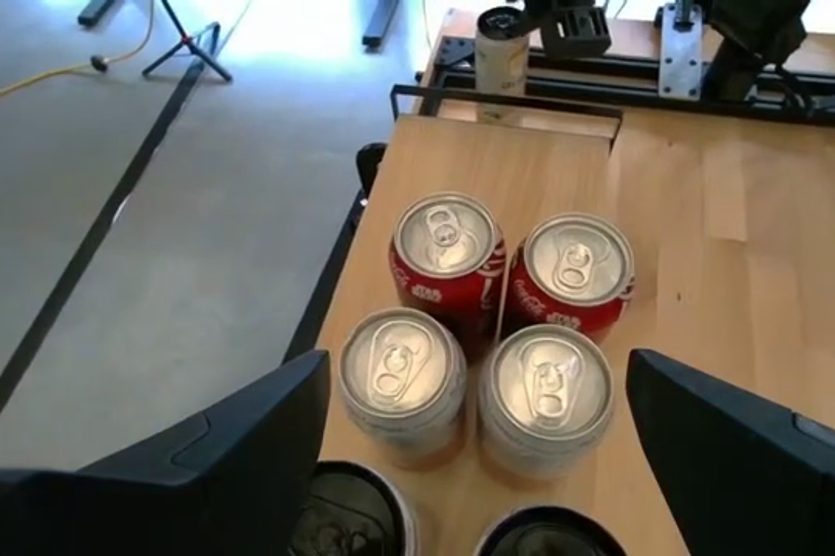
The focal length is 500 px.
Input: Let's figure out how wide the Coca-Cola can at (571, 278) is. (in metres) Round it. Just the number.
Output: 0.06
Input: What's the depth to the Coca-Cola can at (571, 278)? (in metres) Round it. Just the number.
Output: 0.25
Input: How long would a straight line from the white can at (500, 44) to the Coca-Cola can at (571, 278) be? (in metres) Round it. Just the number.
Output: 0.36
